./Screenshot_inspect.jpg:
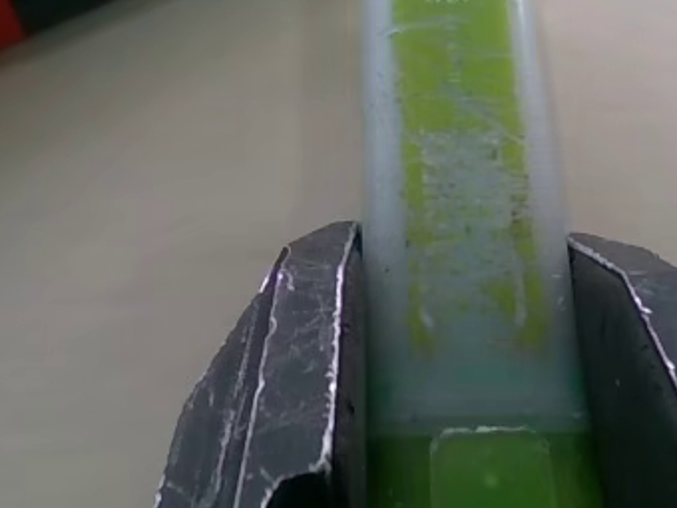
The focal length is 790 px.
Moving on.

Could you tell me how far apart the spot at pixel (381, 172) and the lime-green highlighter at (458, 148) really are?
1.0cm or so.
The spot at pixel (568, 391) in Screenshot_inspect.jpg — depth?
The depth is 8.4cm.
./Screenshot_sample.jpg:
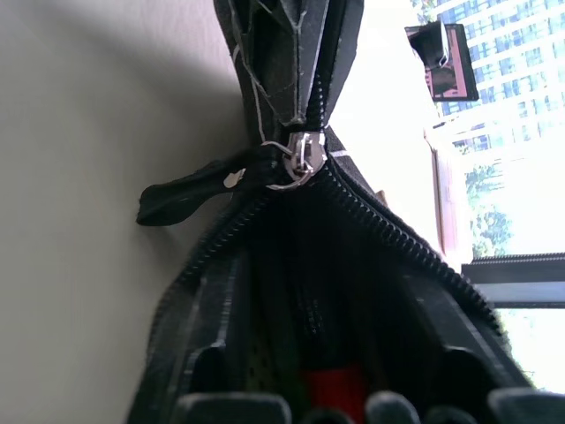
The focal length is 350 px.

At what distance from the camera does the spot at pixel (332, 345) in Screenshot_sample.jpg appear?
I'd say 8.2cm.
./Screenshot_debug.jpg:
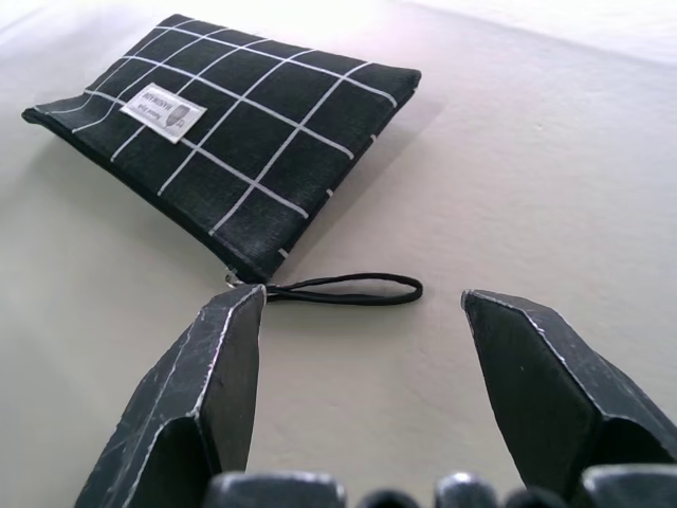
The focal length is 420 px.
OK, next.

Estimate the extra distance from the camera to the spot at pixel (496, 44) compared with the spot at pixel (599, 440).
by 17.5cm
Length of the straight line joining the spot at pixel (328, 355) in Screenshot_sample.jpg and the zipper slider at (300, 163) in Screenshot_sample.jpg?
Roughly 4.5cm.
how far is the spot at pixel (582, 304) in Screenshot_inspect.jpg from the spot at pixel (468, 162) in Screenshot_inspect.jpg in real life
roughly 2.2cm
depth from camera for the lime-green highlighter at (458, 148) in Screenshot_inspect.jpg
It's 9.6cm away.
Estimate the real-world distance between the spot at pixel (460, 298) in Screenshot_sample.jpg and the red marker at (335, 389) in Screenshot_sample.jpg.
Close to 3.4cm.
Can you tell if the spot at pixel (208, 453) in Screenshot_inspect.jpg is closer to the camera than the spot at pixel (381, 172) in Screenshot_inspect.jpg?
Yes.
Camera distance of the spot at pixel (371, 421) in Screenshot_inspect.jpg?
I'd estimate 8.3cm.
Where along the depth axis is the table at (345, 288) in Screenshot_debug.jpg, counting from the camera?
It's 17.6cm away.
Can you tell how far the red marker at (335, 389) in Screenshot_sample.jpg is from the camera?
I'd say 7.7cm.
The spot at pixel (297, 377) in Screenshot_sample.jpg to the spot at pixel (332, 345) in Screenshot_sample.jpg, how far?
That's roughly 1.1cm.
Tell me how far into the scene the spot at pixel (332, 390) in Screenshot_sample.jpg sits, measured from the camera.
I'd estimate 7.7cm.
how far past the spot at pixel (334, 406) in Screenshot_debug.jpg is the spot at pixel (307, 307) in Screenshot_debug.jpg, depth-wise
It's 2.6cm farther away.
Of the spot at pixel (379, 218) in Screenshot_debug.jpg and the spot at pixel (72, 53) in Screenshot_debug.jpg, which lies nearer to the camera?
Should be the spot at pixel (379, 218) in Screenshot_debug.jpg.
